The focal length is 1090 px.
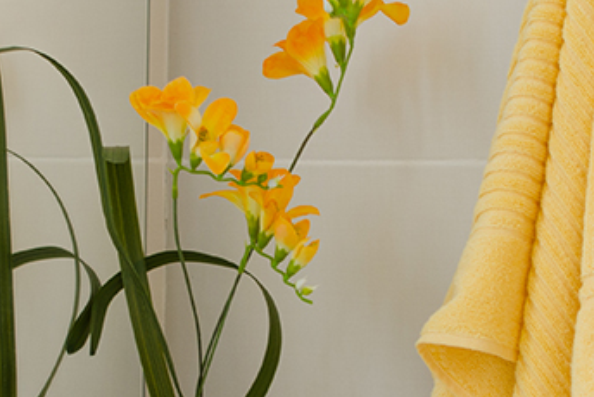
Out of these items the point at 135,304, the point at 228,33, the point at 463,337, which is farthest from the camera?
the point at 228,33

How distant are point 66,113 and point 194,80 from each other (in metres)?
0.16

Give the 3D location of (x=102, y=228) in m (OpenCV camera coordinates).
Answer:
(-0.20, 0.03, 1.14)

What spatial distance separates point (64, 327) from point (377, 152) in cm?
36

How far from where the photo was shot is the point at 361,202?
1046mm

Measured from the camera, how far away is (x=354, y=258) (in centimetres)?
105

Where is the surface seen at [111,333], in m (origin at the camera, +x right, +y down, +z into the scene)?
(-0.20, 0.14, 1.15)

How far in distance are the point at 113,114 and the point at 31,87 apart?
0.10 metres

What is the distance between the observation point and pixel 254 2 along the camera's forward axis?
114cm

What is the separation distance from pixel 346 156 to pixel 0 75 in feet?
1.12

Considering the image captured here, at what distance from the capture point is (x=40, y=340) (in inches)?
42.4

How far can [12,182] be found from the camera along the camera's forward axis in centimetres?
107

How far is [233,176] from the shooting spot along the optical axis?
105 cm

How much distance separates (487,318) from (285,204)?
0.61ft

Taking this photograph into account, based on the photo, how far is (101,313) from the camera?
1010 millimetres

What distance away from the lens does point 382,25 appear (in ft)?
3.39

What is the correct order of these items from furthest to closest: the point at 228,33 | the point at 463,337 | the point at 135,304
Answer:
the point at 228,33 → the point at 135,304 → the point at 463,337

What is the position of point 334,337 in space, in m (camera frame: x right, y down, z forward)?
(0.04, 0.13, 1.07)

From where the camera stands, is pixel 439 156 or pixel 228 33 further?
pixel 228 33

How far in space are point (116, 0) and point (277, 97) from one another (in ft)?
0.71

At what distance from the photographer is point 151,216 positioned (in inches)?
47.3

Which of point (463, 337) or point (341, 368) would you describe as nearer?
point (463, 337)

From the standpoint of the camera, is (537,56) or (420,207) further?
(420,207)
